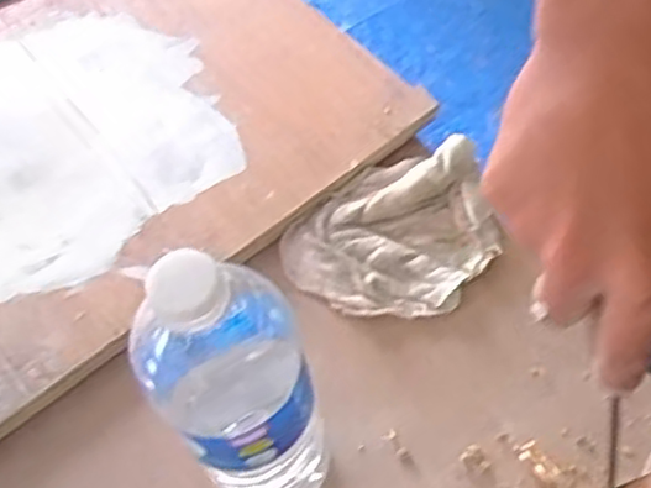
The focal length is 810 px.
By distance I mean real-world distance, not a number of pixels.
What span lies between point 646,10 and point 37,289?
49.2 cm

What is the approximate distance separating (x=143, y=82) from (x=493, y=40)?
43.86 inches

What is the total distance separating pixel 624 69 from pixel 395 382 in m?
0.35

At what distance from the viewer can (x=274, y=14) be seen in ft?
2.47

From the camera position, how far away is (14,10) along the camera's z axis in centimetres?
78.3

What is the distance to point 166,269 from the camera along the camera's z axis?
34.1 centimetres

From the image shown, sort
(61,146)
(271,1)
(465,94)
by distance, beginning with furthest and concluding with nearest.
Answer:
(465,94) → (271,1) → (61,146)

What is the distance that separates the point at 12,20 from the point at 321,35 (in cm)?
29.4

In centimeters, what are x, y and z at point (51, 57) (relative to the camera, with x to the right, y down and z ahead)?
(-24.3, -16.6, 73.2)

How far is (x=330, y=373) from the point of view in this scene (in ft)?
1.89

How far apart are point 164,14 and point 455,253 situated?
1.191 ft

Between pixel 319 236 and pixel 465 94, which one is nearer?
pixel 319 236

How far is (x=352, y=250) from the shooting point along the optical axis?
2.011ft

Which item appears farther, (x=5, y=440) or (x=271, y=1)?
(x=271, y=1)

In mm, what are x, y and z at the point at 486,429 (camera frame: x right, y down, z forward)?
(109, 125, 544)

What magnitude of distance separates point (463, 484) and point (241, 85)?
1.256 feet

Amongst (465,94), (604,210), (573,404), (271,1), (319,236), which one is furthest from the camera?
(465,94)

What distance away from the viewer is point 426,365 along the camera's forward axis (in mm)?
575

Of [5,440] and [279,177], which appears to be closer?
[5,440]

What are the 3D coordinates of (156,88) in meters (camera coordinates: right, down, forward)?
(-0.146, -0.135, 0.709)

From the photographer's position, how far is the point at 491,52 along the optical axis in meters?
1.67

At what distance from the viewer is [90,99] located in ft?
2.32

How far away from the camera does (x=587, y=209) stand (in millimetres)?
272
